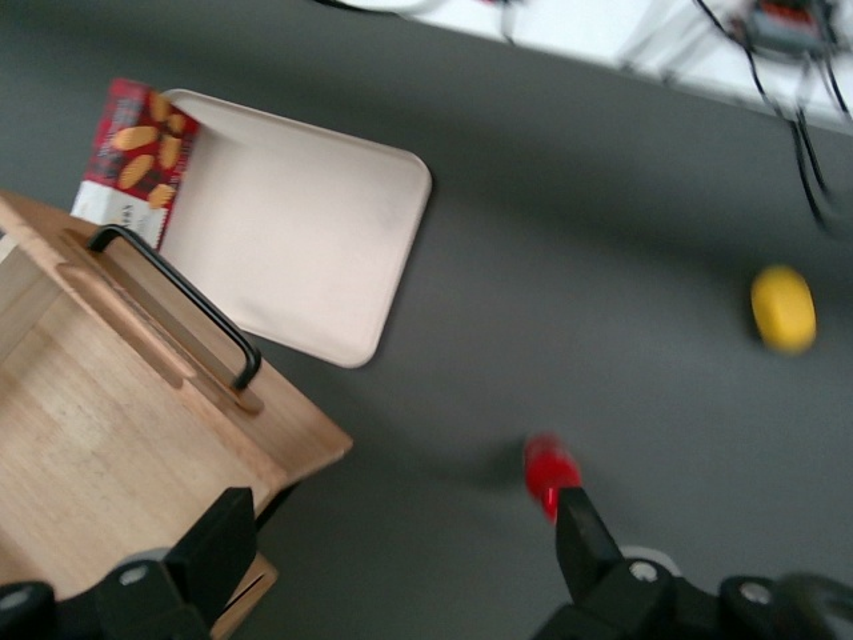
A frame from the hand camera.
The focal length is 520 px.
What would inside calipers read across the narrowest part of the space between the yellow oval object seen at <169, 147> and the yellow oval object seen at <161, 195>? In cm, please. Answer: ~2.0 cm
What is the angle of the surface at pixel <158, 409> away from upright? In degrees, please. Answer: ~84 degrees
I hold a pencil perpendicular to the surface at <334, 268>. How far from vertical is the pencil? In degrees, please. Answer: ~1 degree
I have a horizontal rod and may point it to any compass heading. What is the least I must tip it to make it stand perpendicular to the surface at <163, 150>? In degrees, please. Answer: ~6 degrees
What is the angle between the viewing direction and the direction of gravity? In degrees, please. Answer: ~8 degrees
